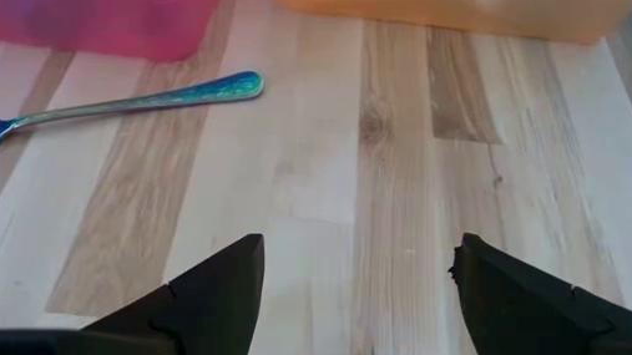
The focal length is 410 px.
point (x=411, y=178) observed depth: 0.22 m.
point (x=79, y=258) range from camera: 0.19 m.
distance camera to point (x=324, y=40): 0.27 m.
